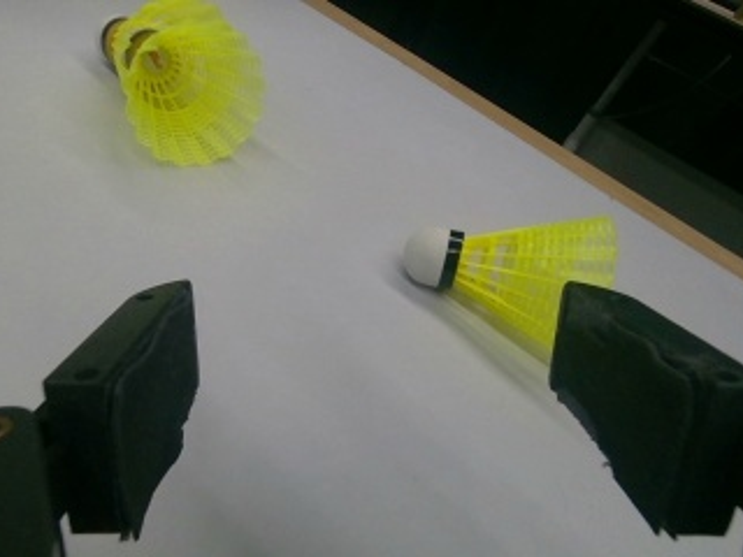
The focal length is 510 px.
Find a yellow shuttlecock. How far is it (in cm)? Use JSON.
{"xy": [182, 59], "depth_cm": 25.0}
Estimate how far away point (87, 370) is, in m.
0.066
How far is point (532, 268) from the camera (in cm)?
20.3
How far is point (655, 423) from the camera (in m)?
0.072
